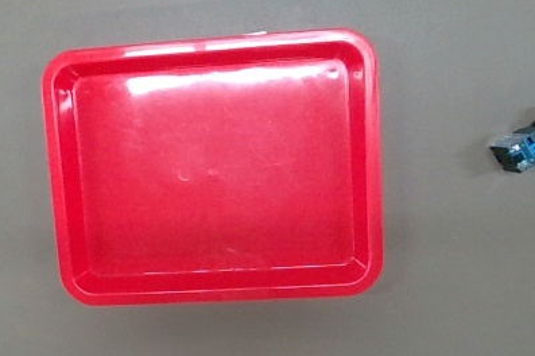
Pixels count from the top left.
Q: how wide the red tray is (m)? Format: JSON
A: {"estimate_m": 0.330}
